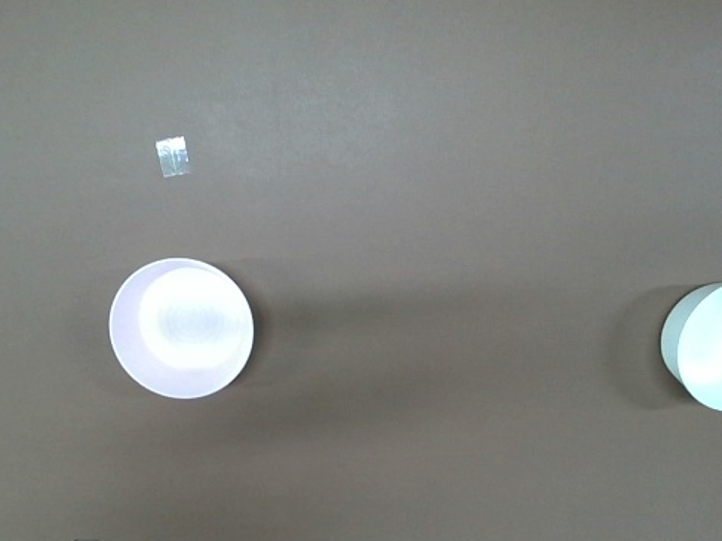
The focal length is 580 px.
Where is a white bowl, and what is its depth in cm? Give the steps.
Location: (181, 317)
Endpoints: (110, 328), (252, 328)
Size in pixels = 252 - 110 = 142 px
Actual size ≈ 12.0 cm
Distance from the camera = focal length · actual size / size in pixels = 580 · 12.0 / 142 = 49.0 cm
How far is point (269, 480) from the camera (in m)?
0.555
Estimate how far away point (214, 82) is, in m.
0.466
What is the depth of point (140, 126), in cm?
47.3
